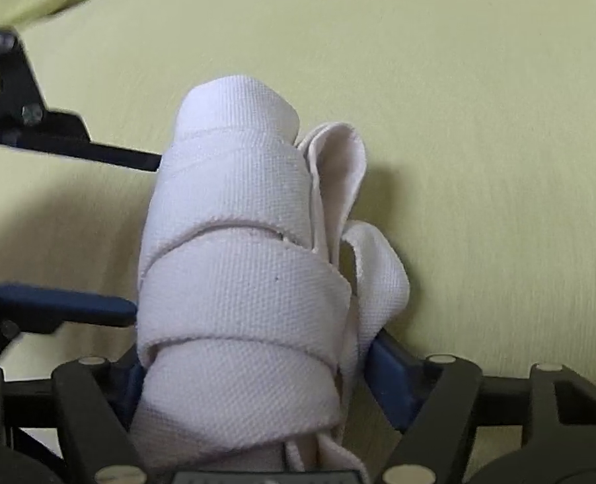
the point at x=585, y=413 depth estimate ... 74mm
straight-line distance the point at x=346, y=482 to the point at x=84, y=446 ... 39mm
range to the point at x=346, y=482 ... 60mm
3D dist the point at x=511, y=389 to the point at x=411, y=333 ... 110mm
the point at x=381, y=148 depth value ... 256mm
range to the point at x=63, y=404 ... 76mm
